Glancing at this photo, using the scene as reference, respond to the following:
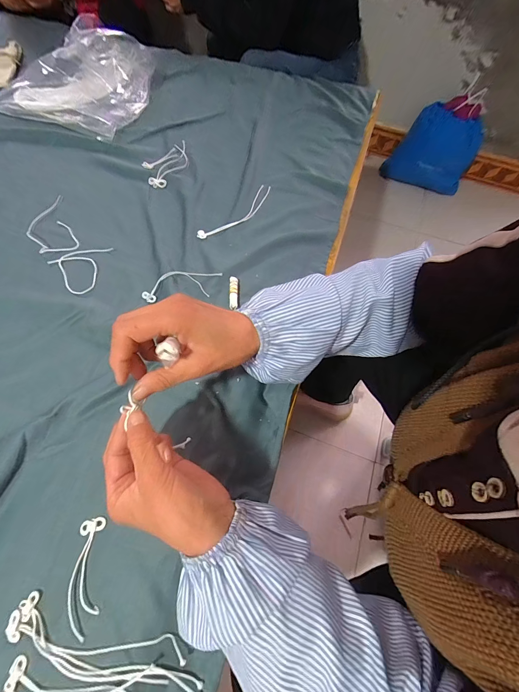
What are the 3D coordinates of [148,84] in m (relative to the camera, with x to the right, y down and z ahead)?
(-0.283, -0.667, 0.742)

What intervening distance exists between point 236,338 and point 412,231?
144.9cm

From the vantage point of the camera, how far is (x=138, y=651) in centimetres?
26.7

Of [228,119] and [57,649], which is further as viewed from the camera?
[228,119]

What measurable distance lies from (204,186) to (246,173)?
0.335ft

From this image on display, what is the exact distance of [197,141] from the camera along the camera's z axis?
0.66 m

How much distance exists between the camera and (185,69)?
2.487 ft

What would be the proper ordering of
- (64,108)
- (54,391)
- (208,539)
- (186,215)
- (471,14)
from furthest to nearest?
(471,14)
(64,108)
(186,215)
(54,391)
(208,539)

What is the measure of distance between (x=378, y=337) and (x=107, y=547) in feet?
1.24

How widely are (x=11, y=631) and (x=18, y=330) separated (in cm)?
34.5

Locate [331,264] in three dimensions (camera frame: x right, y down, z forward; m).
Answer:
(0.127, -0.143, 0.511)

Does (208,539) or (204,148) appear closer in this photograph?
(208,539)

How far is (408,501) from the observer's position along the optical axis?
277 mm

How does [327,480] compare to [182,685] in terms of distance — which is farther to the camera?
[327,480]

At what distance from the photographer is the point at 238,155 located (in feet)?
2.11

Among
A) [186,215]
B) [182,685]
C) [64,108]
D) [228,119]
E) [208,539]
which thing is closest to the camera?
[208,539]

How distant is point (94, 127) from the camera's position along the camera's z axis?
2.081 ft

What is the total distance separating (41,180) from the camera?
0.58m

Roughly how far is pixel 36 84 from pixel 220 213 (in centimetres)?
56.5

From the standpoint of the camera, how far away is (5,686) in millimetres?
257

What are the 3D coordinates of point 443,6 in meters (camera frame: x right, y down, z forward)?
(0.676, -1.248, 1.070)

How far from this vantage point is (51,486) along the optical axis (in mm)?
336

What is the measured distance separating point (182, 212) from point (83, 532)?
513mm
